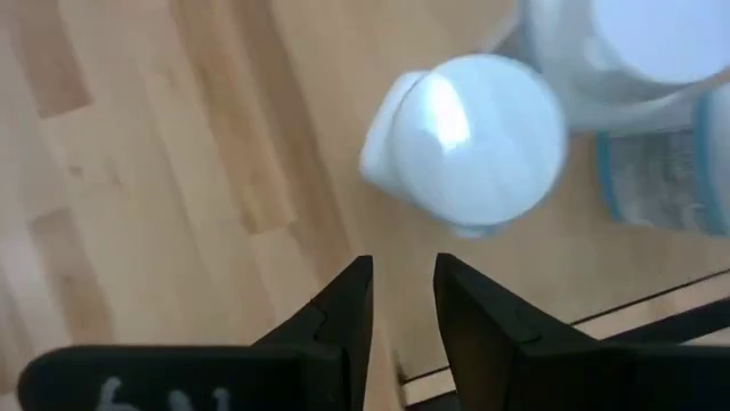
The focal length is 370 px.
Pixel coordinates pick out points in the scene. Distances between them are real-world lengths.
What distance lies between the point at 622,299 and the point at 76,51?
51.3cm

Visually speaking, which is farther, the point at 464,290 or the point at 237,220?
the point at 237,220

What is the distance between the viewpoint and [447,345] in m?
0.090

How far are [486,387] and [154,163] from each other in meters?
0.324

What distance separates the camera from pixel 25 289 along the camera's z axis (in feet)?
1.030

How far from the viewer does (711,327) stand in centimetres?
32.1

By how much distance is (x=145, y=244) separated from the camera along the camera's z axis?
0.314 m

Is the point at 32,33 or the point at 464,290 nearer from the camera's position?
the point at 464,290

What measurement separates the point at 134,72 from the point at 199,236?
0.148 metres

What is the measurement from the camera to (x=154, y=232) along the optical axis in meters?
0.313

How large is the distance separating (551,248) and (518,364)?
0.294 m

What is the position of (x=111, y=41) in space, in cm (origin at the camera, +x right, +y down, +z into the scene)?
(-21.6, -13.9, 30.5)

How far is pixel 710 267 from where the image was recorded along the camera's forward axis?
12.60 inches

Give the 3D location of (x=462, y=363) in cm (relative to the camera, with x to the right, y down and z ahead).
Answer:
(2.1, 3.4, 8.1)

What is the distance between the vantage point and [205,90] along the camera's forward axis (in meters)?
0.308

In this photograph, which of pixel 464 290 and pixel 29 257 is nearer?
pixel 464 290

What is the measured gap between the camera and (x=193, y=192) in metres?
0.312
